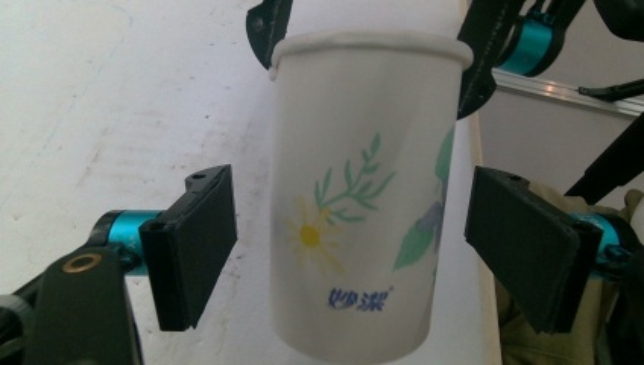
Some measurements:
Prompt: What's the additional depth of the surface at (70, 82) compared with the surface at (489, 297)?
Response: 66 mm

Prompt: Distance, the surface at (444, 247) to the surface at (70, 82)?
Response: 305 mm

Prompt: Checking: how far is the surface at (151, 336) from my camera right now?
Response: 174 mm

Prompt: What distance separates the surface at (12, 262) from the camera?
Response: 189 mm

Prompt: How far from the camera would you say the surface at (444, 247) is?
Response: 207 mm

